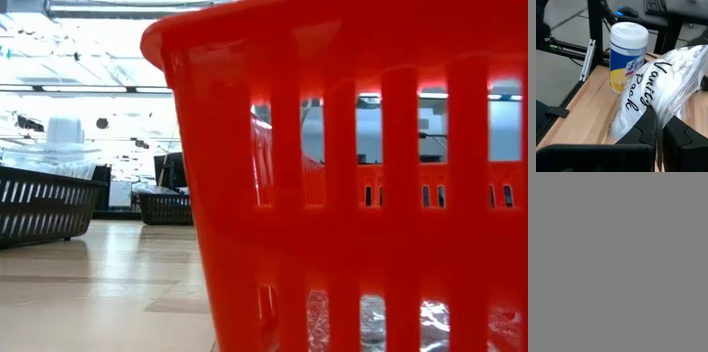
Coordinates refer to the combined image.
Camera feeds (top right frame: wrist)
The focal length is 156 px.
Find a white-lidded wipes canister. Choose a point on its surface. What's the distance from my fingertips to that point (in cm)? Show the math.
Where the fingertips would meet: at (657, 112), depth ≈ 10.9 cm
White-lidded wipes canister: at (627, 55), depth ≈ 41.2 cm
Forward = object depth - fingertip depth = 41.2 - 10.9 = 30.3 cm
Right of the fingertips ≈ -5.1 cm
Down from the fingertips ≈ -10.1 cm
Distance = sqrt(forward^2 + right^2 + down^2) = sqrt(30.3^2 + (-5.1)^2 + (-10.1)^2) = 32.3 cm
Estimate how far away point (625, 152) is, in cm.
3.5
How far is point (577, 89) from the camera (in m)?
0.513
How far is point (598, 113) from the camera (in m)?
0.459
